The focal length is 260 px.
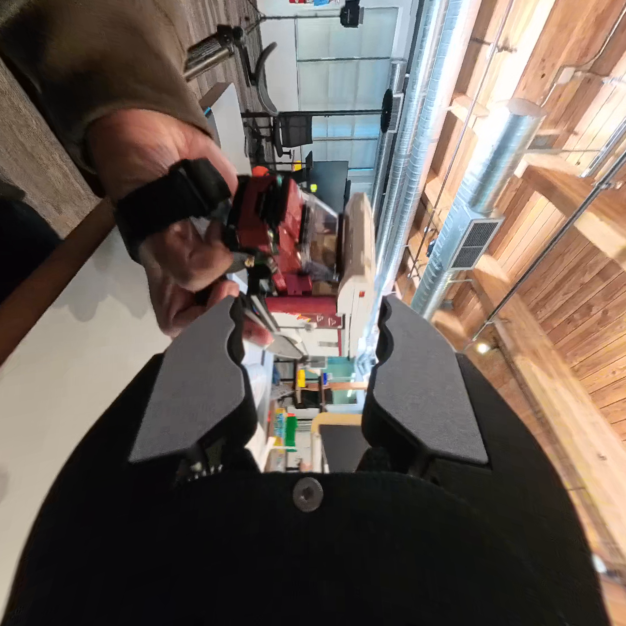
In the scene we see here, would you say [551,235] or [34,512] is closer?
[34,512]

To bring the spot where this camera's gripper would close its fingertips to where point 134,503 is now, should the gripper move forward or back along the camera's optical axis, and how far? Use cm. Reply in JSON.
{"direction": "back", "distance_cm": 9.2}

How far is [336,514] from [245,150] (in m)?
0.759

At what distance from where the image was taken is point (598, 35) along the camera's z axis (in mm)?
2133

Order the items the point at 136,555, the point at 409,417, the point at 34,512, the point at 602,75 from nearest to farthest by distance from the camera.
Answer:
the point at 136,555 → the point at 409,417 → the point at 34,512 → the point at 602,75

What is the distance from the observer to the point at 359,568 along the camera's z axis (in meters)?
0.041

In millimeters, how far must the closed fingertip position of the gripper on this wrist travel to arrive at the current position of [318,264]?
22

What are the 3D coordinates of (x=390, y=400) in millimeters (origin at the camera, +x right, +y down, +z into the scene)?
(21, 24, 72)

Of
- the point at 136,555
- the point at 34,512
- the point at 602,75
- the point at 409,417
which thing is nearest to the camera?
the point at 136,555

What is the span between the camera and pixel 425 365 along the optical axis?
8.4cm

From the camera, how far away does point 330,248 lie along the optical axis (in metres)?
0.161

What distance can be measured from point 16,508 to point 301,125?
5457 millimetres

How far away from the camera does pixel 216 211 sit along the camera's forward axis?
5.56 inches

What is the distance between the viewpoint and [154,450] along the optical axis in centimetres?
6.1

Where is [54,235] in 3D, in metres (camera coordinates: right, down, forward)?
(-0.325, -0.097, 0.331)

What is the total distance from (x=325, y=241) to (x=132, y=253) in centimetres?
11.3

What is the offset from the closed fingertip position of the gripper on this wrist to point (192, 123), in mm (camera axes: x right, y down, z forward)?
(-75, -112, 22)

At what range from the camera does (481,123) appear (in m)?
3.286

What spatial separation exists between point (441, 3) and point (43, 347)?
5.753 meters

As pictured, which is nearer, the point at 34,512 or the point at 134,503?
the point at 134,503

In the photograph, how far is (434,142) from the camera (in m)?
4.236

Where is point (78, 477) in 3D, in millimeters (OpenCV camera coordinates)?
(-50, 35, 56)

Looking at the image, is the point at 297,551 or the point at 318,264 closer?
the point at 297,551

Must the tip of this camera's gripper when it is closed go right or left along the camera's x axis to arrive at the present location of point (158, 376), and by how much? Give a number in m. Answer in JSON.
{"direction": "left", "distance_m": 0.046}

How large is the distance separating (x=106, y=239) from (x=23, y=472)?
0.520 feet

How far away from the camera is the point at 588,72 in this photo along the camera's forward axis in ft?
7.543

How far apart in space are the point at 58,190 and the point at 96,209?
1263 millimetres
